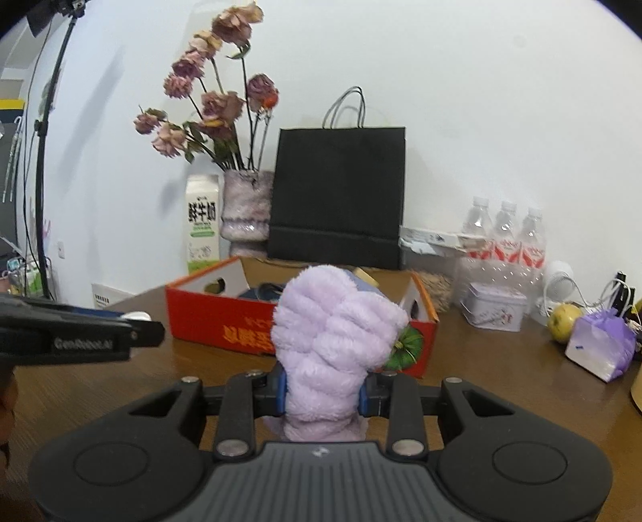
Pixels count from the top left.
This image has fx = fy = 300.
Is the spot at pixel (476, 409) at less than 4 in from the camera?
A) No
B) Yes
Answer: B) Yes
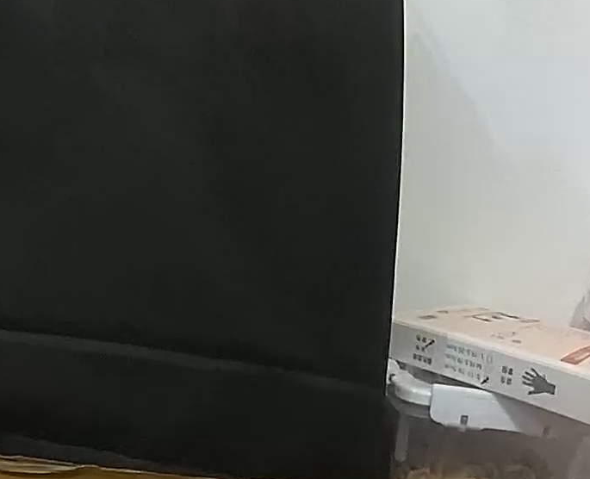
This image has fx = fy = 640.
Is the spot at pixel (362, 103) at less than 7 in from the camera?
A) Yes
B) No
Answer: B) No
